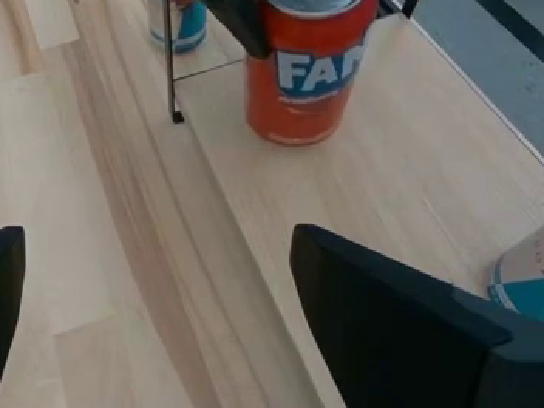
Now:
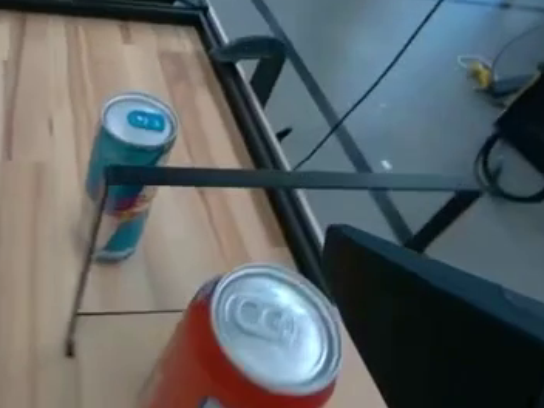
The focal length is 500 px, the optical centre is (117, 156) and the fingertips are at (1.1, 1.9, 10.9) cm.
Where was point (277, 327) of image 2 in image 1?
out of view
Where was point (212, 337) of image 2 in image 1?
[265, 4]
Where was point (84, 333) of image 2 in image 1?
[182, 95]
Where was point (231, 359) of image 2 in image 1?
[284, 13]
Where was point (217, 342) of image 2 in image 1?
[270, 5]
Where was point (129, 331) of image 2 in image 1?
[217, 86]
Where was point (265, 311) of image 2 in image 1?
out of view
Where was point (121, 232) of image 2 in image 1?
[186, 20]
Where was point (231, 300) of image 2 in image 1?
out of view
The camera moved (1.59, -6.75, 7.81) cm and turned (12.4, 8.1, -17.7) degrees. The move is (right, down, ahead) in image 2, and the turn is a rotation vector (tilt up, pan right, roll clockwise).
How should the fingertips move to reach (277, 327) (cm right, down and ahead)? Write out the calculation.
In image 1: out of view, so can't triangulate
Depth by eye: about 19.7 cm
Right of the camera = (x - centre x) * depth / focal length = (277 - 117) * 19.7 / 500 = 6.3 cm
Down from the camera = (y - centre y) * depth / focal length = (327 - 156) * 19.7 / 500 = 6.7 cm
From the fingertips = (right, down, depth) - fingertips = (6.3, 6.7, 19.7) - (1.1, 1.9, 10.9) = (5.2, 4.8, 8.8) cm
Between the fingers? no
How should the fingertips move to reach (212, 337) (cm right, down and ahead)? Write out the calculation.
In image 1: (265, 4)
Lens distortion: small
Without the rotation = (265, 4) rotated by (-12.4, -8.1, 17.7) degrees = (208, 156)
Parallax in y = 156 - 337 = -181 px
Pixels from centre = 156 - 156 = 0 px
Depth = (focal length * move down - pixels from centre * move ahead) / parallax = (500 * (-6.75) - 0 * 7.81) / (-181) = (-3375 - 0) / (-181) = -3375 / (-181) = 18.6 cm
Right of the camera = (x - centre x) * depth / focal length = (212 - 117) * 18.6 / 500 = 3.5 cm
Down from the camera = (y - centre y) * depth / focal length = (337 - 156) * 18.6 / 500 = 6.7 cm
From the fingertips = (right, down, depth) - fingertips = (3.5, 6.7, 18.6) - (1.1, 1.9, 10.9) = (2.4, 4.8, 7.7) cm
Between the fingers? no
